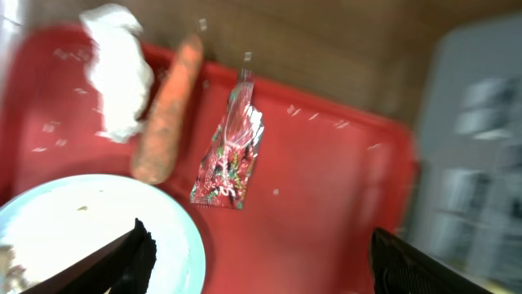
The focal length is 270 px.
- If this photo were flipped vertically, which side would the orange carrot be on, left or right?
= left
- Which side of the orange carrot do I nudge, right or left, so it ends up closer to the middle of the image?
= left
